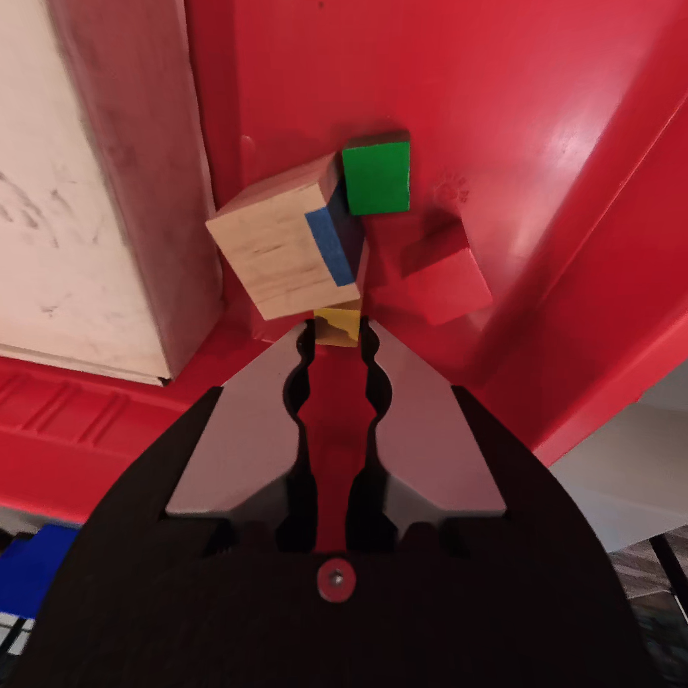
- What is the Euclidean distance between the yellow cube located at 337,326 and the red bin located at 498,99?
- roughly 3.6 in
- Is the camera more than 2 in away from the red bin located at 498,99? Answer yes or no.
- yes
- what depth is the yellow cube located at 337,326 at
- roughly 5.5 in
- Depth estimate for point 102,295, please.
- roughly 4.1 in
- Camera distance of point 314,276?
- roughly 4.2 in
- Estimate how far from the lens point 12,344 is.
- roughly 5.0 in
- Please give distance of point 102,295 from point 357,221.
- roughly 3.6 in
